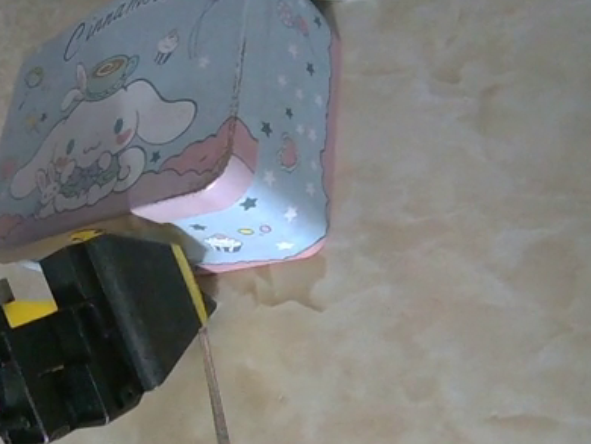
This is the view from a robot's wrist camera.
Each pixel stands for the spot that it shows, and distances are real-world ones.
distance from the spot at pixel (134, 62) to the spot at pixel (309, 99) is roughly 8.1 cm
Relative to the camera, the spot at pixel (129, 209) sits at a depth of 23.0 cm.
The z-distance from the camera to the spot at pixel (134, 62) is 26.8 cm.
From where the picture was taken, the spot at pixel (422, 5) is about 28.7 cm away.
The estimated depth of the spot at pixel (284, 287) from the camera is 26.7 cm.
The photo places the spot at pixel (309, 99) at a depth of 26.6 cm.
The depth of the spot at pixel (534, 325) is 20.4 cm.
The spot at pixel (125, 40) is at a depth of 28.0 cm.
